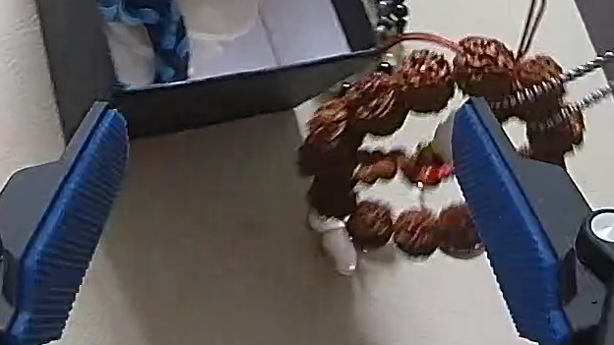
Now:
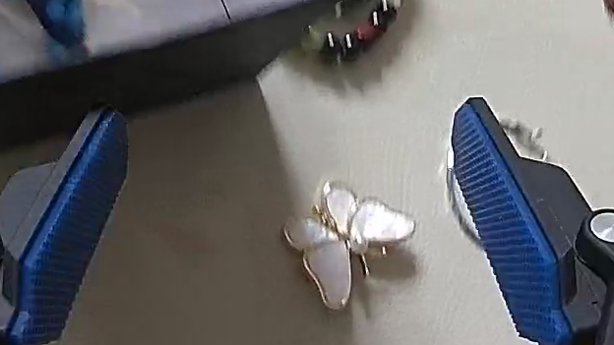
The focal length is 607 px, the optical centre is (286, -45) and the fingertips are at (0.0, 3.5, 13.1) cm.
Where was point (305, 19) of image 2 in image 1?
[345, 69]
